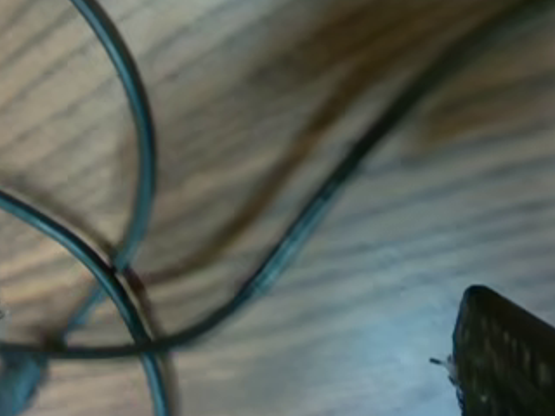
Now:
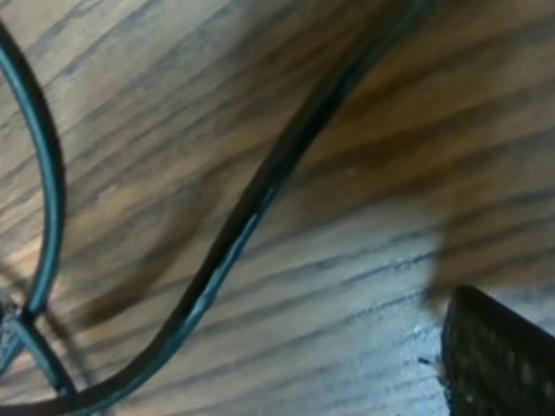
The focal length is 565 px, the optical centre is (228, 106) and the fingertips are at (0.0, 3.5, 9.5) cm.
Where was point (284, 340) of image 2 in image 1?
[327, 307]
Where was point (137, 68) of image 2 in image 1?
[231, 81]
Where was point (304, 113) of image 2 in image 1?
[363, 128]
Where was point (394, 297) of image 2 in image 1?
[423, 279]
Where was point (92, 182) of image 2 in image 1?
[180, 169]
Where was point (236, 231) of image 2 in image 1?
[297, 216]
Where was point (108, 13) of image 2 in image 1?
[213, 34]
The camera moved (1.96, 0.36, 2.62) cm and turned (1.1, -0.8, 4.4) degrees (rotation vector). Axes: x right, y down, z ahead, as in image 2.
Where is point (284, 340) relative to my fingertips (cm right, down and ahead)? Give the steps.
Match in image 1: (327, 307)
Lens distortion: small
Corrected for the turn = (327, 307) rotated by (-1.1, 0.8, -4.4) degrees = (352, 311)
Parallax in x = 352 - 284 = 68 px
Pixels from centre = 352 - 228 = 124 px
Depth = (focal length * move right - pixels from centre * move ahead) / parallax = (565 * 1.96 - 124 * 2.62) / 68 = (1107.4 - 324.88) / 68 = 782.52 / 68 = 11.5 cm
Right of the camera = (x - centre x) * depth / focal length = (284 - 228) * 11.5 / 565 = 1.1 cm
Down from the camera = (y - centre y) * depth / focal length = (340 - 106) * 11.5 / 565 = 4.8 cm
Offset = (right, down, depth) - fingertips = (1.1, 4.8, 11.5) - (0.0, 3.5, 9.5) = (1.1, 1.3, 2.0) cm
Between the fingers? no
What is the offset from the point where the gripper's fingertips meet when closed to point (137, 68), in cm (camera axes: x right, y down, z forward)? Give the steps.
Match in image 1: (231, 81)
Lens distortion: small
Corrected for the turn = (231, 81) rotated by (-1.1, 0.8, -4.4) degrees = (237, 91)
Parallax in x = 237 - 137 = 100 px
Pixels from centre = 237 - 228 = 9 px
Depth = (focal length * move right - pixels from centre * move ahead) / parallax = (565 * 1.96 - 9 * 2.62) / 100 = (1107.4 - 23.58) / 100 = 1083.82 / 100 = 10.8 cm
Right of the camera = (x - centre x) * depth / focal length = (137 - 228) * 10.8 / 565 = -1.7 cm
Down from the camera = (y - centre y) * depth / focal length = (68 - 106) * 10.8 / 565 = -0.7 cm
Offset = (right, down, depth) - fingertips = (-1.7, -0.7, 10.8) - (0.0, 3.5, 9.5) = (-1.7, -4.2, 1.3) cm
Between the fingers? no
